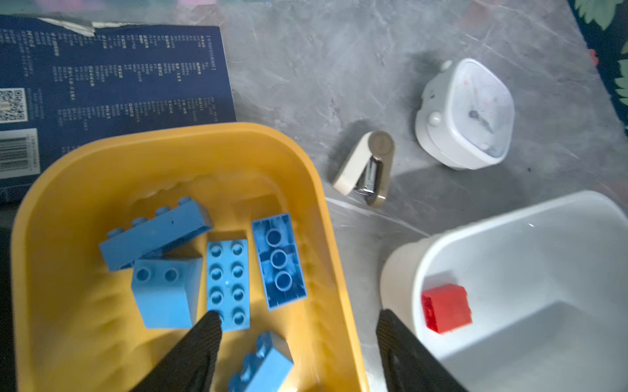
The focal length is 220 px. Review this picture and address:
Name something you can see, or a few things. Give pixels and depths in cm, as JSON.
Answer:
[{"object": "yellow tub", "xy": [101, 163], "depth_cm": 13.0}]

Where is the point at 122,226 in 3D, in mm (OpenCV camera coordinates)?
(-140, 21, 167)

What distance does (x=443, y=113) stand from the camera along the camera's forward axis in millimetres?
206

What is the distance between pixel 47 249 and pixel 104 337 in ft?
0.21

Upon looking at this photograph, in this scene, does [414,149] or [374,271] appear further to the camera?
[414,149]

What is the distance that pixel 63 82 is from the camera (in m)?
0.17

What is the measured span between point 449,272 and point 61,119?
0.36 meters

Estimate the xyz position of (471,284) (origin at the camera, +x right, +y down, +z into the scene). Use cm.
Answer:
(17.2, 8.5, 22.6)

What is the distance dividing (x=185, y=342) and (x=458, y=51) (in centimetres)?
39.1

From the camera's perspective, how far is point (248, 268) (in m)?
0.17

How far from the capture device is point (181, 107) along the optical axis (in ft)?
0.62

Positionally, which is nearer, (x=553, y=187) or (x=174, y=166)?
(x=174, y=166)

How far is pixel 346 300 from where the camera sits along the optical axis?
134mm

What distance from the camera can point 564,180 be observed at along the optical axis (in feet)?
0.93

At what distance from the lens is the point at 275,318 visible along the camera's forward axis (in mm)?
181

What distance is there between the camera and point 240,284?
6.67 inches

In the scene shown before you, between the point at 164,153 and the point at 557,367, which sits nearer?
the point at 164,153

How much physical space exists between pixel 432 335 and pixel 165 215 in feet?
0.83
